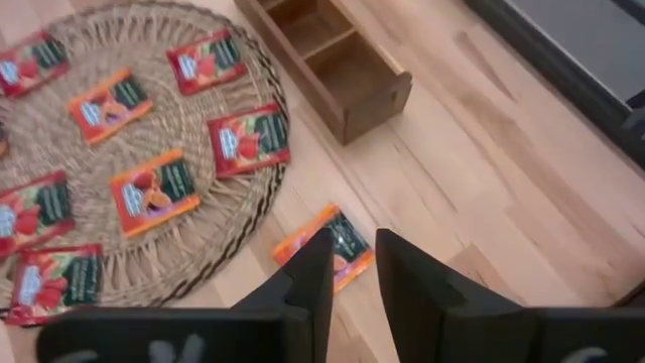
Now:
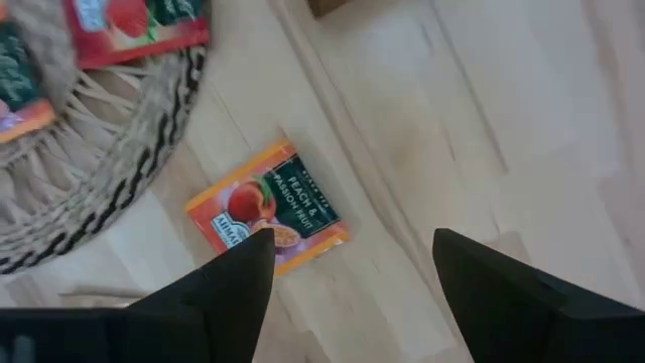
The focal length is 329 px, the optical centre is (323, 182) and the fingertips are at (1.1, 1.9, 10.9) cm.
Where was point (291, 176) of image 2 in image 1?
[338, 224]
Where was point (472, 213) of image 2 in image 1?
[444, 236]
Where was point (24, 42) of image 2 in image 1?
[187, 167]
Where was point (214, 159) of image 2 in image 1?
[289, 222]
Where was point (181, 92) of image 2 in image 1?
[272, 185]
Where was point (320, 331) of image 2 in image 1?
[366, 334]
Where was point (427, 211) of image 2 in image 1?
[418, 236]
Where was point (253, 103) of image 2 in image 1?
[312, 189]
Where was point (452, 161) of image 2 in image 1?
[426, 209]
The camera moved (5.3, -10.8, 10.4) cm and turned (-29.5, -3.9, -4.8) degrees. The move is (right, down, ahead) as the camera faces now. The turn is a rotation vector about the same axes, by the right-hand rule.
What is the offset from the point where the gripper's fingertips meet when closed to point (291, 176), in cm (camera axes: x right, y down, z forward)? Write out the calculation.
Match in image 1: (338, 224)
Lens distortion: small
Without the rotation = (338, 224) rotated by (29.5, 3.9, 4.8) degrees = (367, 50)
Disparity in y = 50 - 176 = -126 px
Pixels from centre = 50 - 182 = -132 px
Depth = (focal length · move down - pixels from centre · move ahead) / disparity = (329 · (-10.8) - (-132) · 10.4) / (-126) = (-3553.2 - (-1372.8)) / (-126) = -2180.4 / (-126) = 17.3 cm
Right of the camera = (x - centre x) · depth / focal length = (291 - 323) · 17.3 / 329 = -1.7 cm
Down from the camera = (y - centre y) · depth / focal length = (176 - 182) · 17.3 / 329 = -0.3 cm
From the fingertips = (right, down, depth) - fingertips = (-1.7, -0.3, 17.3) - (1.1, 1.9, 10.9) = (-2.8, -2.2, 6.4) cm
Is that point where the fingertips would close? no
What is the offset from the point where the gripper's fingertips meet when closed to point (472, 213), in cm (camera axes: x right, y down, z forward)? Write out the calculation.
Match in image 1: (444, 236)
Lens distortion: small
Without the rotation = (444, 236) rotated by (29.5, 3.9, 4.8) degrees = (479, 72)
Disparity in y = 72 - 213 = -141 px
Pixels from centre = 72 - 182 = -110 px
Depth = (focal length · move down - pixels from centre · move ahead) / disparity = (329 · (-10.8) - (-110) · 10.4) / (-141) = (-3553.2 - (-1144)) / (-141) = -2409.2 / (-141) = 17.1 cm
Right of the camera = (x - centre x) · depth / focal length = (472 - 323) · 17.1 / 329 = 7.7 cm
Down from the camera = (y - centre y) · depth / focal length = (213 - 182) · 17.1 / 329 = 1.6 cm
From the fingertips = (right, down, depth) - fingertips = (7.7, 1.6, 17.1) - (1.1, 1.9, 10.9) = (6.6, -0.3, 6.2) cm
Is that point where the fingertips would close? no
